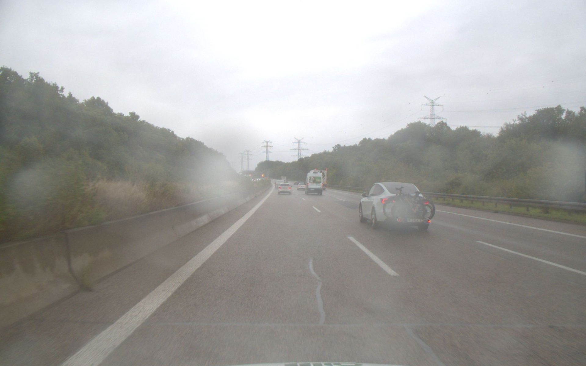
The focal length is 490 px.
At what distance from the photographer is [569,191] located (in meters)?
28.0

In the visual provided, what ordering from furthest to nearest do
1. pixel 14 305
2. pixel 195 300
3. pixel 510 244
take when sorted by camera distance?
pixel 510 244 → pixel 195 300 → pixel 14 305

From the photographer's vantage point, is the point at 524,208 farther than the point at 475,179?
No

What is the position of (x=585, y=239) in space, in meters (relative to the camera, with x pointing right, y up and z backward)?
(8.62, -1.70, -14.74)

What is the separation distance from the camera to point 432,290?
7.25m

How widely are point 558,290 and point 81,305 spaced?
671cm

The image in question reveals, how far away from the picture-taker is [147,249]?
994cm

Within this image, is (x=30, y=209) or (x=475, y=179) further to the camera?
(x=475, y=179)

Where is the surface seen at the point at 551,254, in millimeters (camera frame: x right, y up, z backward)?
(5908, -1647, -11460)

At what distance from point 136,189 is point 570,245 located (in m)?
11.4

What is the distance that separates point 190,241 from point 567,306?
8838 millimetres

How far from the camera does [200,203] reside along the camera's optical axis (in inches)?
662

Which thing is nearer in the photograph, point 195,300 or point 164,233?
point 195,300

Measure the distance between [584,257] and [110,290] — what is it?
989cm

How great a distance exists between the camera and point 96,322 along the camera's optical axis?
5.41 m

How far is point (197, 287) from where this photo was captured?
7279 millimetres

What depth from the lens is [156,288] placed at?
7.28 m

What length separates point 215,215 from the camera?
777 inches

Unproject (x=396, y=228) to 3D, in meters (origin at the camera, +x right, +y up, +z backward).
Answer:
(3.01, -1.40, -15.02)

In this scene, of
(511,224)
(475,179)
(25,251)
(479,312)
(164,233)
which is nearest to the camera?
(25,251)

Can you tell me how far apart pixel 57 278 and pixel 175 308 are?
5.05ft

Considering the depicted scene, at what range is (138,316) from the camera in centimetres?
569

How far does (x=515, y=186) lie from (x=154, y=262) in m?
32.8
